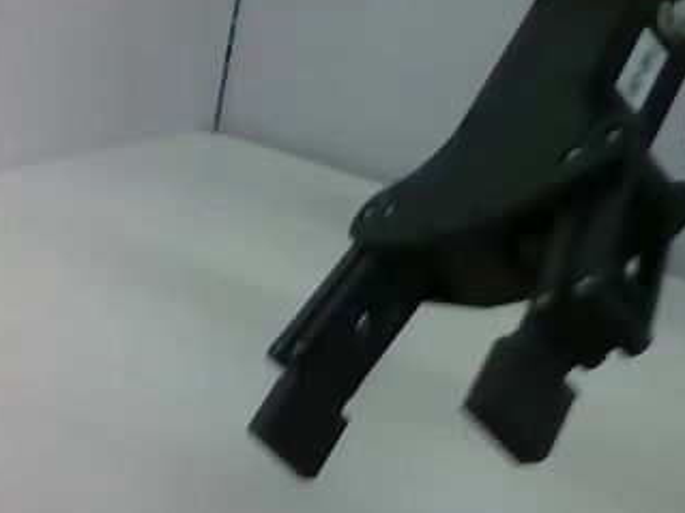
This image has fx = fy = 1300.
What is the distance between the camera and point <18, 449>?
The camera is separated from point <18, 449> by 42.0 cm.
Find the real distance, not the image one, between point <18, 449> and point <353, 26>.
distance from point <18, 449> to point <353, 26> is roughly 46.0 cm
How far into the scene is point <353, 26>, counting from the camera?
Point <353, 26> sits 81.8 cm from the camera.
Of point <155, 138> and point <149, 370>, which one is farther from the camera?
From the camera's viewpoint, the farther of point <149, 370> and point <155, 138> is point <155, 138>.
Next: point <436, 314> or point <52, 149>, which is closer to the camera?
In the comparison between point <436, 314> and point <52, 149>, the closer to the camera is point <436, 314>.
From this vantage point, how far off is point <235, 204>?
In camera coordinates, point <235, 204> has a depth of 72.5 cm.
